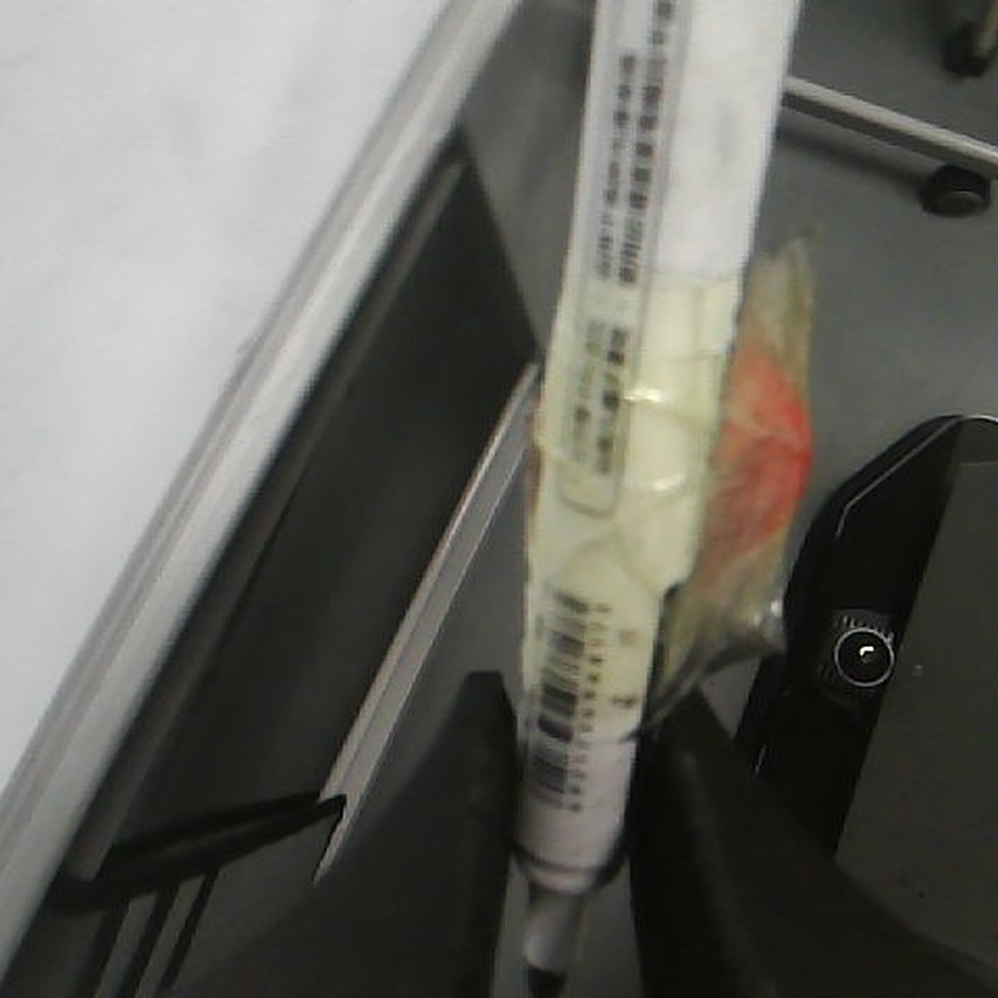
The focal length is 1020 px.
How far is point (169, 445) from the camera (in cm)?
25.3
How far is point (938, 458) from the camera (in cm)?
94.8
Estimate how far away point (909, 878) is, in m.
0.712
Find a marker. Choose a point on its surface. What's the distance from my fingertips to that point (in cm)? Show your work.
Where the fingertips would meet: pixel (577, 748), depth: about 11.6 cm
Marker: pixel (685, 71), depth: about 7.5 cm
Forward = object depth - fingertip depth = 7.5 - 11.6 = -4.1 cm
Right of the fingertips: about 0.8 cm
Down from the fingertips: about -6.1 cm
Distance = sqrt(forward^2 + right^2 + down^2) = sqrt((-4.1)^2 + 0.8^2 + (-6.1)^2) = 7.4 cm
